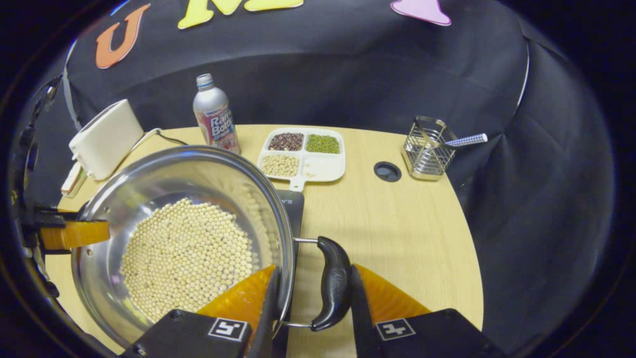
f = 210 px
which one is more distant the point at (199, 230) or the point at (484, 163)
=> point at (484, 163)
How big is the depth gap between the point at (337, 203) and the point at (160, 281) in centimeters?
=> 15.8
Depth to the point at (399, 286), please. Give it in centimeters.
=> 21.1
